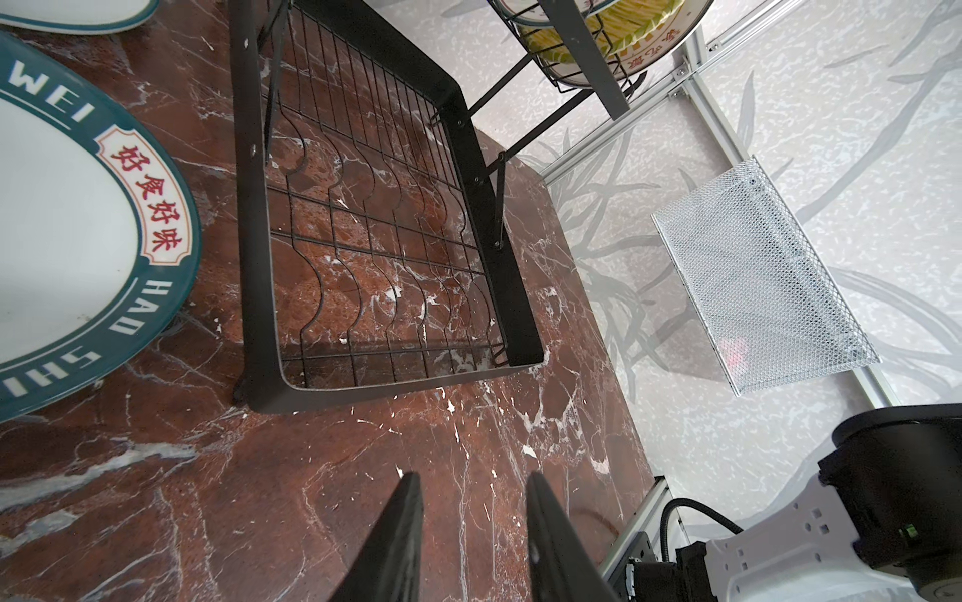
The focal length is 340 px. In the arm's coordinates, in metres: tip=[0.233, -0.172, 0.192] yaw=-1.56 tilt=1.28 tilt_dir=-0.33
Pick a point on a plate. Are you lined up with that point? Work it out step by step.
Plate: at (98, 211)
Going straight down, the gripper lands at: (242, 536)
Offset right in the picture ≈ -0.135 m
Offset up in the picture ≈ 0.138 m
Picture right, in the arm's axes = (cos(yaw), sin(yaw)) = (cos(-1.56), sin(-1.56)) = (0.011, -1.000)
Picture up, in the arm's axes = (-sin(yaw), cos(yaw)) = (1.000, 0.011)
Move = offset right × picture right + offset up × picture up = -0.135 × (0.011, -1.000) + 0.138 × (1.000, 0.011) = (0.137, 0.137) m
Goal = tip + move = (0.233, -0.172) + (0.137, 0.137) = (0.370, -0.035) m
Length of the move = √(0.137² + 0.137²) = 0.194 m
Lined up (within 0.02 m)? 0.194 ≥ 0.02, so no
